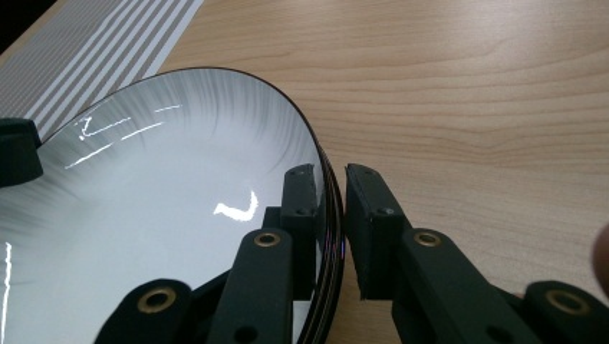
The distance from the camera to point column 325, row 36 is 8.8 in.
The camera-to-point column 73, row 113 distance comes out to 11.0 in.
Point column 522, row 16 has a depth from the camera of 7.0 in.
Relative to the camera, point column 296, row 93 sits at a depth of 7.9 in.
